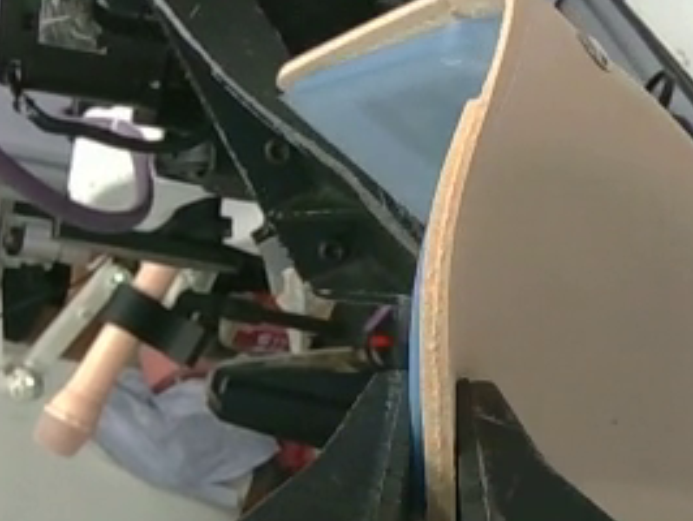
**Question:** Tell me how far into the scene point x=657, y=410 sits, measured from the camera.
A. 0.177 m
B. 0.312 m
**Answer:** A

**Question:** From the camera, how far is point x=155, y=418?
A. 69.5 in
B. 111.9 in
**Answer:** B

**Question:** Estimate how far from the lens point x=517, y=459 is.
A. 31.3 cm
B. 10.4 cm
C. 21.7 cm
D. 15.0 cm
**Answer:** B

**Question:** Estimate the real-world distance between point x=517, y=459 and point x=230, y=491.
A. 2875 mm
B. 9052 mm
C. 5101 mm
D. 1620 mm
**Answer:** A

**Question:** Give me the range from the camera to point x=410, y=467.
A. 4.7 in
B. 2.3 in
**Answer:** A

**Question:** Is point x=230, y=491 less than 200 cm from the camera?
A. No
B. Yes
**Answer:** A

